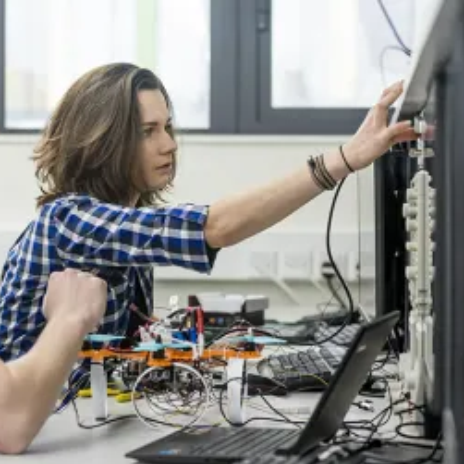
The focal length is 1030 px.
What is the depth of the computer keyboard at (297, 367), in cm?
191.6
